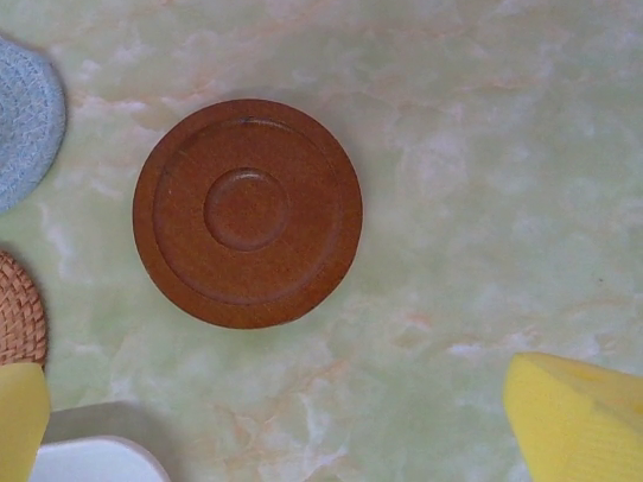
Prompt: Give your best guess for how wide the brown wooden coaster at <248, 210> is. Use a full sentence.
Response: The real-world width of the brown wooden coaster at <248, 210> is close to 108 mm.

